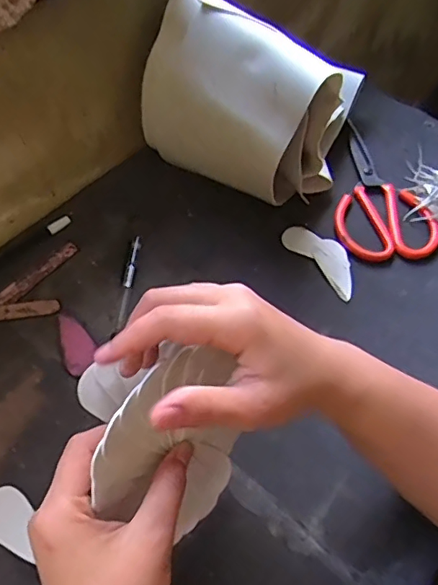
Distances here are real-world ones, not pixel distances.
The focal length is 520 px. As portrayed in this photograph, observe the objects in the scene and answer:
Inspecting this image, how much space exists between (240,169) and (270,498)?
0.294 meters

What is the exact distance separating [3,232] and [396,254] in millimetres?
377

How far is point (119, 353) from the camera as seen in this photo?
0.861ft

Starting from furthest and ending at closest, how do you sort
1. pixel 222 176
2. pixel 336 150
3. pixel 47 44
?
pixel 336 150 → pixel 222 176 → pixel 47 44

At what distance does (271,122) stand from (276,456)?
0.270m

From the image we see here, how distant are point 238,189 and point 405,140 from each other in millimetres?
223

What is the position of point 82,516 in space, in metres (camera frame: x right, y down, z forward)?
(-0.066, 0.109, 0.253)

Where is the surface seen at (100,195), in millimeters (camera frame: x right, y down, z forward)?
(-123, -101, 543)

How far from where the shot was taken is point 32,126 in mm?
460

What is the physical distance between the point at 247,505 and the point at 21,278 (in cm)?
28.4

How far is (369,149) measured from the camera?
59.3cm

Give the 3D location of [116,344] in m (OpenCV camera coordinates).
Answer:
(-0.052, 0.026, 0.264)

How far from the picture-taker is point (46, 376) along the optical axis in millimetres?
427

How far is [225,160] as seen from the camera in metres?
0.506

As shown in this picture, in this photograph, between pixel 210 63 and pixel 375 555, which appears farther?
pixel 210 63

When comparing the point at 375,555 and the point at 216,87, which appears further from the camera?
the point at 216,87

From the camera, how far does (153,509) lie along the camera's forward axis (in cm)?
26.8

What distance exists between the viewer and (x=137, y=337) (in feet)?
0.854

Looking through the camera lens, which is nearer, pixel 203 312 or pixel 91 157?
pixel 203 312

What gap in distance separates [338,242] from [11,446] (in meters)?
0.344

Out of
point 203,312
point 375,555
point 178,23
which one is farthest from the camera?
point 178,23

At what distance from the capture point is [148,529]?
0.261m

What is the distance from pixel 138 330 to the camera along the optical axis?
260 mm
